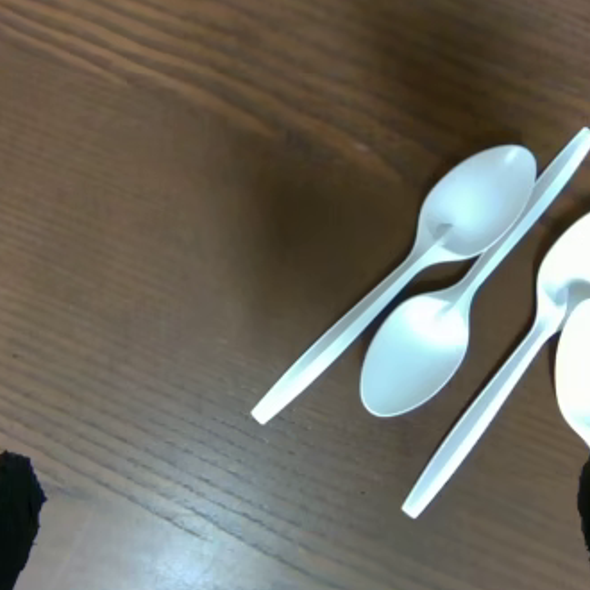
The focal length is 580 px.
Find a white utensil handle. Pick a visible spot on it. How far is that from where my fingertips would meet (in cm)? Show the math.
Where the fingertips would meet: at (296, 486), depth: about 9.5 cm
White utensil handle: at (471, 426), depth: about 25.6 cm
Forward = object depth - fingertip depth = 25.6 - 9.5 = 16.1 cm
Right of the fingertips: about 7.5 cm
Down from the fingertips: about 3.0 cm
Straight-line distance = sqrt(forward^2 + right^2 + down^2) = sqrt(16.1^2 + 7.5^2 + 3.0^2) = 18.0 cm
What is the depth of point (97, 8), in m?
0.279
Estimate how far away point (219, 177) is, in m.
0.270
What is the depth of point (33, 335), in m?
0.261
